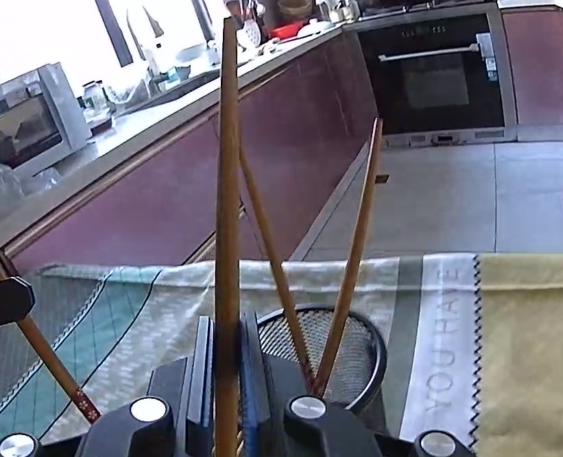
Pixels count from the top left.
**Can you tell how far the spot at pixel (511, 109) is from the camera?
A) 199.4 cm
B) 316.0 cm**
A)

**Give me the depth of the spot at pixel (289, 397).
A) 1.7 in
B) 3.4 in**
B)

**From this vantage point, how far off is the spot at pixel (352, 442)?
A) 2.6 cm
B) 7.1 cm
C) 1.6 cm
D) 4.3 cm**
B)

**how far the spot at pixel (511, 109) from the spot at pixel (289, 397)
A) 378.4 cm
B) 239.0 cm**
B)

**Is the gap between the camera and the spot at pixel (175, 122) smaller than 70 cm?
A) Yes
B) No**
B)

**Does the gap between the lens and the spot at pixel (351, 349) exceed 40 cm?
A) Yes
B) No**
B)

